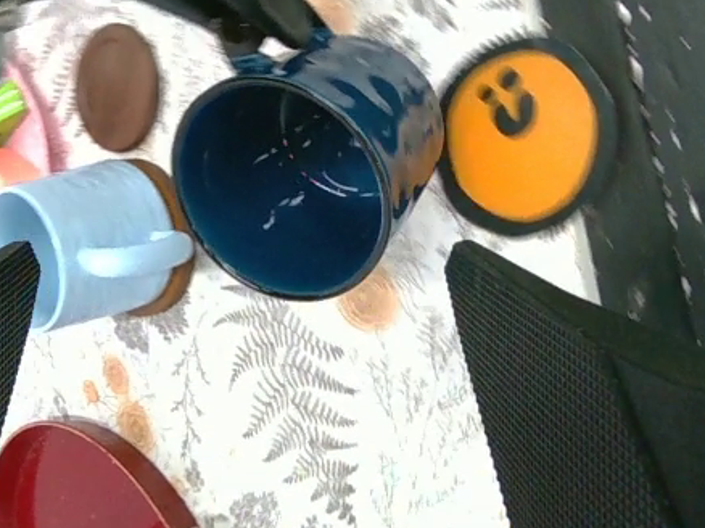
> In a swap of the light-blue cup at (89,214) and the dark-blue cup at (306,145), is the light-blue cup at (89,214)'s trip across the image toward the left or right?
1: right
2: left
1
> Would sliding the light-blue cup at (89,214) leftward in the image start closing the horizontal gap to the dark-blue cup at (306,145)?
1: no
2: yes
1
> Suppose a sheet of paper hides the photo's right half. Would most of the brown saucer at (118,65) be hidden?
1: yes
2: no
2
> If you stood behind the camera looking the way it points, which hand would be on the side of the brown saucer at (118,65): right or left?
1: left
2: right
1
